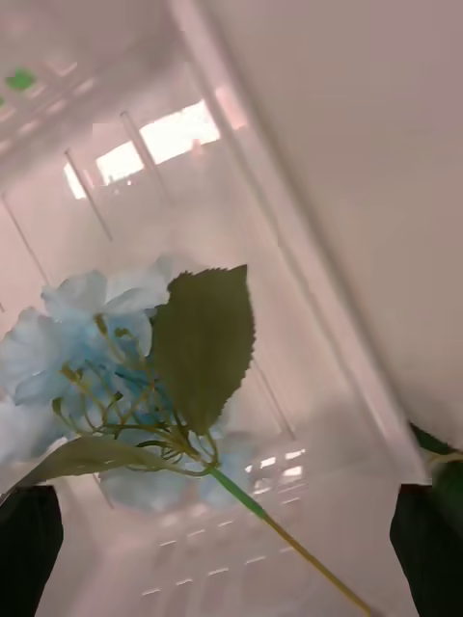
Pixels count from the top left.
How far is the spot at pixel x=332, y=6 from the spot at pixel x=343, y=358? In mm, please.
223mm

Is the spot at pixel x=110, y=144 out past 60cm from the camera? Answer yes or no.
no

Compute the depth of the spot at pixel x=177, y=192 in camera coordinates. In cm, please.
26.0cm

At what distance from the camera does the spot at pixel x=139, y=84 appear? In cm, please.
25.3cm

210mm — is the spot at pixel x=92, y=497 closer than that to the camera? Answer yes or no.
no

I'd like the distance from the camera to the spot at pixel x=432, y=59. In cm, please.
22.6cm

